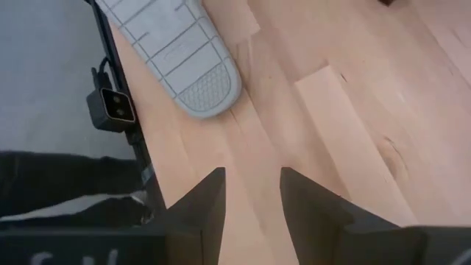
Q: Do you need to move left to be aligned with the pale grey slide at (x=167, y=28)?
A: yep
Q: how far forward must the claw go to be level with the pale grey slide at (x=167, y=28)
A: Roughly 188 millimeters ahead of the tips.
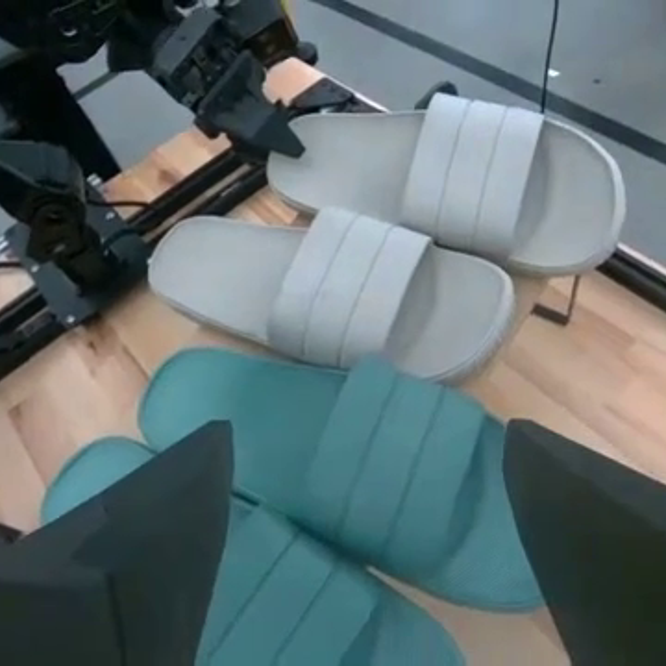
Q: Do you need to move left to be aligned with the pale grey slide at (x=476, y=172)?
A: nope
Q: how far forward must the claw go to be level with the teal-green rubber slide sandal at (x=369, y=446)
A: Roughly 167 millimeters ahead of the tips.
